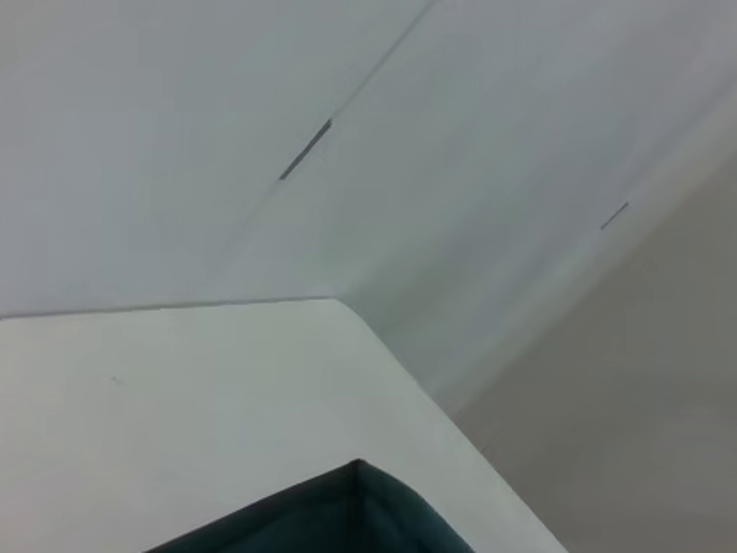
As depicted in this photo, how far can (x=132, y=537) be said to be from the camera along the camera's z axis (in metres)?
0.467

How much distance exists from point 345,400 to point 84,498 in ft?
0.925

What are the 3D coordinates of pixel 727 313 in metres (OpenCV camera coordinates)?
(0.507, 0.053, 1.573)

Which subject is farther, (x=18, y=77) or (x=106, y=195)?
(x=106, y=195)

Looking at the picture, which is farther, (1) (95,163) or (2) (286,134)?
(2) (286,134)

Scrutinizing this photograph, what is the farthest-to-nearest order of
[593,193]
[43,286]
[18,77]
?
[593,193] → [43,286] → [18,77]

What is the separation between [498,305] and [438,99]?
25.69 inches

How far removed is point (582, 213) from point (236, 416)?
654 millimetres

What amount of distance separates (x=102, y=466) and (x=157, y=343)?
126 millimetres

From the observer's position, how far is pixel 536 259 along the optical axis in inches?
47.52

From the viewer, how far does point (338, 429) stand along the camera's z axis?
68.6 centimetres

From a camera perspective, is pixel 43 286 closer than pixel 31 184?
No

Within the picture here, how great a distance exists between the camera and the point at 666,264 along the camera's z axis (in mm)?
1598

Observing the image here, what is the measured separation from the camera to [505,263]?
112.2 centimetres

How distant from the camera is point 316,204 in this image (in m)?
0.660

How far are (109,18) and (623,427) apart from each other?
4.479 ft

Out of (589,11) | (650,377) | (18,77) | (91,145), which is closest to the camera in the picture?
(18,77)

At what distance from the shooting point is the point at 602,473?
64.91 inches

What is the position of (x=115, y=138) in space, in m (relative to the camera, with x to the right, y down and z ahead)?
(-0.106, -0.058, 0.455)

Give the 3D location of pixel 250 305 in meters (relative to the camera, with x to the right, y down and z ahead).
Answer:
(-0.079, 0.020, 0.724)

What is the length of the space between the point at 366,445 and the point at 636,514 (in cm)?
104.8

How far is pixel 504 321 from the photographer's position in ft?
4.498

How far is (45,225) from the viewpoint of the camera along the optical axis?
1.559 ft
